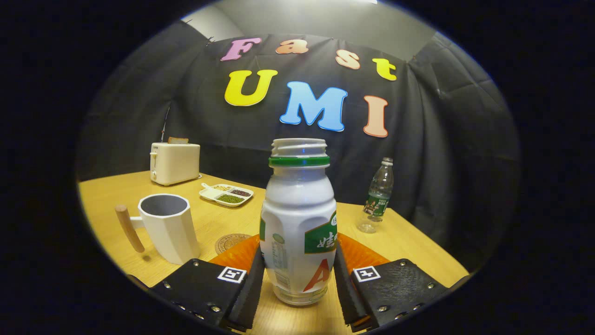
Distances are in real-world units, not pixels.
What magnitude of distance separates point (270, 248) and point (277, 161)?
6.7 cm

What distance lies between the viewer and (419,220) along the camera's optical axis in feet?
2.111

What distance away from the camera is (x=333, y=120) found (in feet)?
2.354

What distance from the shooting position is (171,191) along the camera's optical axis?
0.383 meters

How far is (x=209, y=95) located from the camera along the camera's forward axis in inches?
27.90

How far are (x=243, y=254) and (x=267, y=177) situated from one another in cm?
70.3

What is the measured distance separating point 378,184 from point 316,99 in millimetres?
604

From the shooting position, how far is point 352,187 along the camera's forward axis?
767 mm

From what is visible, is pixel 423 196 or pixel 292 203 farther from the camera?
pixel 423 196

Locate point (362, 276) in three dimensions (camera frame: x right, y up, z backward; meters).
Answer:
(0.033, -0.064, -0.058)

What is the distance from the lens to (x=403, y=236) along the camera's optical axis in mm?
321

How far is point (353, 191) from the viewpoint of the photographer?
30.31 inches

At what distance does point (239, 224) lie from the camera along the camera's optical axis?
1.008ft

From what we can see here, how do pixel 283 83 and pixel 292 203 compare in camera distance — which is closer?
pixel 292 203

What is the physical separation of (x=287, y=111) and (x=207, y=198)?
1.949ft

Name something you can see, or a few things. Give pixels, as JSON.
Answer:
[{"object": "faceted white cup", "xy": [167, 228]}, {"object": "clear water bottle", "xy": [377, 195]}, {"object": "round coaster", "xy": [230, 242]}]

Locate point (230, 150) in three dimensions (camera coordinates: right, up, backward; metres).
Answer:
(-0.384, 0.142, -0.767)
